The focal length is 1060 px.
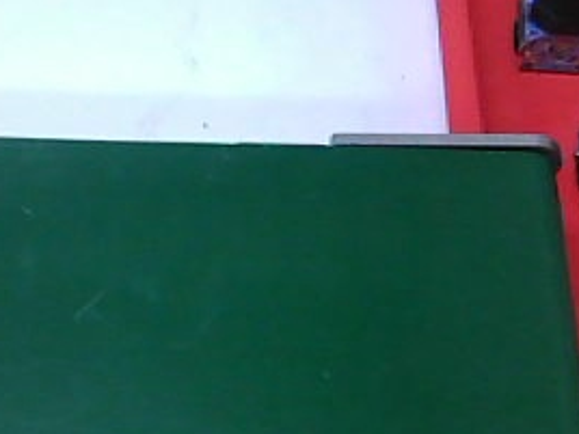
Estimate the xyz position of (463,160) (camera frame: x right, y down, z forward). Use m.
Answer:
(0.059, -0.019, 0.363)

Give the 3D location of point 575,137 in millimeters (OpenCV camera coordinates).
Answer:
(121, -33, 456)

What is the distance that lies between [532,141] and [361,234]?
0.070m

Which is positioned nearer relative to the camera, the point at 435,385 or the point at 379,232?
the point at 435,385

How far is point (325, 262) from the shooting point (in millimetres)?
341

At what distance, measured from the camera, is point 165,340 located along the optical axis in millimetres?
324

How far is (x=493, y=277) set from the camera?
1.118ft

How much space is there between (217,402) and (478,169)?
4.76 inches

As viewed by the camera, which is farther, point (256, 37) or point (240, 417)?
point (256, 37)

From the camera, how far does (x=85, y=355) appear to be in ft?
1.051

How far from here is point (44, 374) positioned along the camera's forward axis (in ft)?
1.037

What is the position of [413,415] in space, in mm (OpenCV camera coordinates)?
(37, 59, 315)

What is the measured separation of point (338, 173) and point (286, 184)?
0.71 inches

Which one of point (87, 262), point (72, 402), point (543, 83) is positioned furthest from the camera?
point (543, 83)

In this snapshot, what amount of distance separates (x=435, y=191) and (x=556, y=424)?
87 mm

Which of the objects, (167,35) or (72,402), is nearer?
(72,402)

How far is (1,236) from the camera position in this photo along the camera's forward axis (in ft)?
1.114

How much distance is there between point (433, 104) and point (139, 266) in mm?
181

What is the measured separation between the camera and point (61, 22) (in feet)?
1.566

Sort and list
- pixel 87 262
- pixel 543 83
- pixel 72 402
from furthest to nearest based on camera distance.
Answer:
pixel 543 83 > pixel 87 262 > pixel 72 402

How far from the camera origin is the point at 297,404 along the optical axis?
1.036 feet

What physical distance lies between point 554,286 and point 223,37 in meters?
0.205

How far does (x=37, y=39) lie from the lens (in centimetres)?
47.2
